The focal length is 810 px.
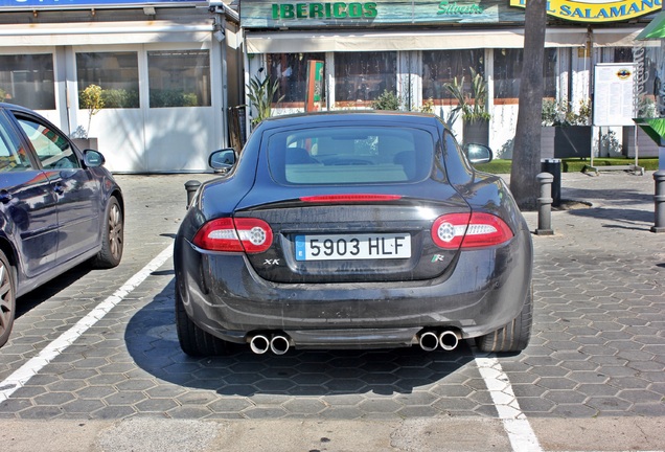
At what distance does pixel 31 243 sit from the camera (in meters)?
5.79

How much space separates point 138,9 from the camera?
16750 mm

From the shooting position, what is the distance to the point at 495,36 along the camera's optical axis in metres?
17.0

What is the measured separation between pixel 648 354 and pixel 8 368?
3.95 m

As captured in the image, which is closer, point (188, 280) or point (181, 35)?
point (188, 280)

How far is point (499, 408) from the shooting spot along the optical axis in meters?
4.19

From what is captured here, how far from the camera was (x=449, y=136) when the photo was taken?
502 centimetres

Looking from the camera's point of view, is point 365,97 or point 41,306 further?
point 365,97

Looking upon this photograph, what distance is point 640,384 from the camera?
177 inches

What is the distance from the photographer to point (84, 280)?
7.52 metres

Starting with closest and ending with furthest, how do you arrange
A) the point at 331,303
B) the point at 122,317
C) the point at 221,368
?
the point at 331,303
the point at 221,368
the point at 122,317

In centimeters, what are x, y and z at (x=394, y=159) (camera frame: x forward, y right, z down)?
(477, 37, -39)

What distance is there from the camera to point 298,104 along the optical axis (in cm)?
1780

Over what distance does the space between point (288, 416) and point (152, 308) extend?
102 inches

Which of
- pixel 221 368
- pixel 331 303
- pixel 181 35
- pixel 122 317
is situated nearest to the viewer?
pixel 331 303

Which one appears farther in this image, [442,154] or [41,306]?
[41,306]

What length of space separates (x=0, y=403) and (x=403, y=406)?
7.13 feet

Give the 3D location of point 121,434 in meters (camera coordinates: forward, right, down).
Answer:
(3.94, -1.03, 1.02)

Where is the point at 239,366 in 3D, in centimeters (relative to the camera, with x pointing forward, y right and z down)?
(493, -57, 86)

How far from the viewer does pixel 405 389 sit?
4.50m

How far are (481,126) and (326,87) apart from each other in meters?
3.48

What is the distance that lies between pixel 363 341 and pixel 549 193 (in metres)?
5.78

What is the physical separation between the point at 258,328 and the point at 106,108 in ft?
47.0
